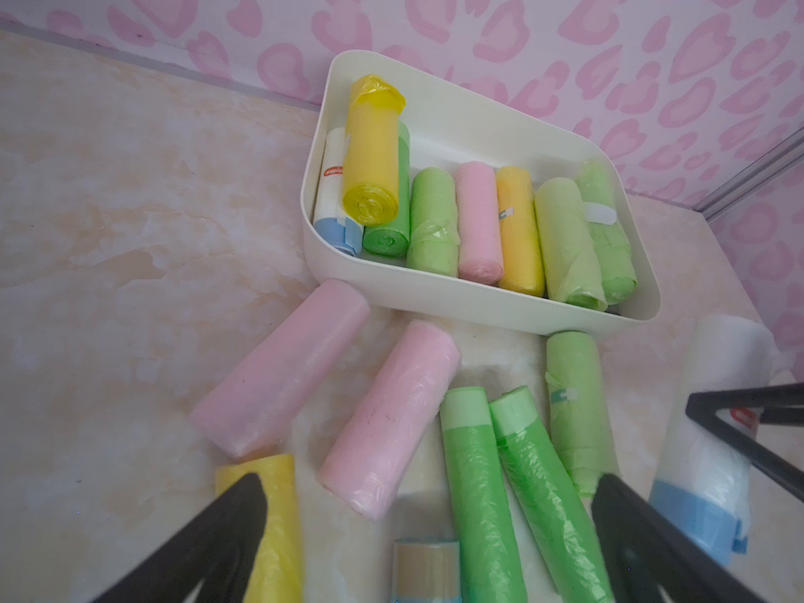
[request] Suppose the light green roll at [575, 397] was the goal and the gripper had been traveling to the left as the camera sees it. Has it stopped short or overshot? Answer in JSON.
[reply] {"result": "overshot"}
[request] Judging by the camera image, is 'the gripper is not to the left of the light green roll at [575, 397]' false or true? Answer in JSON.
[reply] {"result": "false"}
